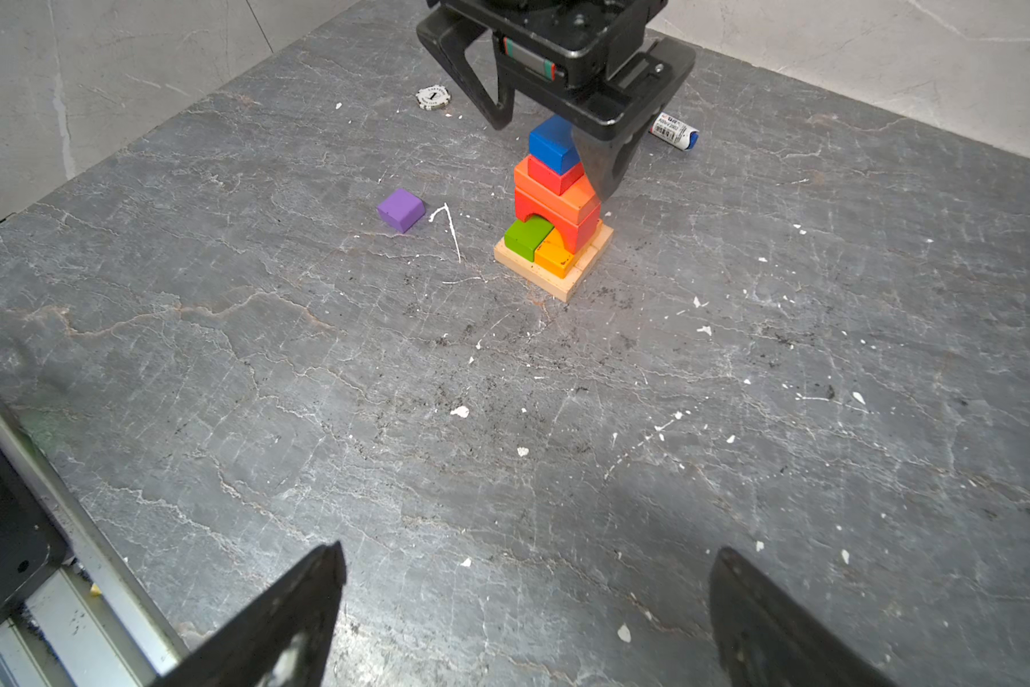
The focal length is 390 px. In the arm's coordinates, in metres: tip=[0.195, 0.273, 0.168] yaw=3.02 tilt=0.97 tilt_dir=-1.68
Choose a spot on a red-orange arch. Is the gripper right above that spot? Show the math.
Red-orange arch: pixel (581, 235)
Where the gripper would land: (527, 566)
Gap right in the picture: about 0.041 m
Gap up in the picture: about 0.206 m
Picture right, in the arm's axes = (cos(yaw), sin(yaw)) = (cos(3.02), sin(3.02)) = (-0.993, 0.121)
Picture up, in the arm's axes = (-sin(yaw), cos(yaw)) = (-0.121, -0.993)
Move = gap right * picture right + gap up * picture up = 0.041 * (-0.993, 0.121) + 0.206 * (-0.121, -0.993) = (-0.066, -0.200) m
New position = tip + move = (0.195, 0.273) + (-0.066, -0.200) = (0.129, 0.073) m
Distance to move = sqrt((-0.066)^2 + (-0.200)^2) = 0.211 m
Lined up (within 0.02 m)? 0.211 >= 0.02, so no
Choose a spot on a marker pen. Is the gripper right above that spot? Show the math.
Marker pen: pixel (675, 131)
Where the gripper would land: (527, 566)
Gap right in the picture: about 0.150 m
Gap up in the picture: about 0.355 m
Picture right, in the arm's axes = (cos(yaw), sin(yaw)) = (cos(3.02), sin(3.02)) = (-0.993, 0.121)
Picture up, in the arm's axes = (-sin(yaw), cos(yaw)) = (-0.121, -0.993)
Move = gap right * picture right + gap up * picture up = 0.150 * (-0.993, 0.121) + 0.355 * (-0.121, -0.993) = (-0.192, -0.334) m
New position = tip + move = (0.195, 0.273) + (-0.192, -0.334) = (0.003, -0.061) m
Distance to move = sqrt((-0.192)^2 + (-0.334)^2) = 0.385 m
Lined up (within 0.02 m)? 0.385 >= 0.02, so no
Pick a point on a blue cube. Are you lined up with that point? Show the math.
Blue cube: pixel (550, 150)
Where the gripper would land: (527, 566)
Gap right in the picture: about 0.017 m
Gap up in the picture: about 0.220 m
Picture right, in the arm's axes = (cos(yaw), sin(yaw)) = (cos(3.02), sin(3.02)) = (-0.993, 0.121)
Picture up, in the arm's axes = (-sin(yaw), cos(yaw)) = (-0.121, -0.993)
Move = gap right * picture right + gap up * picture up = 0.017 * (-0.993, 0.121) + 0.220 * (-0.121, -0.993) = (-0.044, -0.216) m
New position = tip + move = (0.195, 0.273) + (-0.044, -0.216) = (0.151, 0.057) m
Distance to move = sqrt((-0.044)^2 + (-0.216)^2) = 0.220 m
Lined up (within 0.02 m)? 0.220 >= 0.02, so no
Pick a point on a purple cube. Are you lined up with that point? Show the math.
Purple cube: pixel (401, 208)
Where the gripper would land: (527, 566)
Gap right in the picture: about -0.110 m
Gap up in the picture: about 0.266 m
Picture right, in the arm's axes = (cos(yaw), sin(yaw)) = (cos(3.02), sin(3.02)) = (-0.993, 0.121)
Picture up, in the arm's axes = (-sin(yaw), cos(yaw)) = (-0.121, -0.993)
Move = gap right * picture right + gap up * picture up = -0.110 * (-0.993, 0.121) + 0.266 * (-0.121, -0.993) = (0.077, -0.277) m
New position = tip + move = (0.195, 0.273) + (0.077, -0.277) = (0.272, -0.004) m
Distance to move = sqrt(0.077^2 + (-0.277)^2) = 0.288 m
Lined up (within 0.02 m)? 0.288 >= 0.02, so no
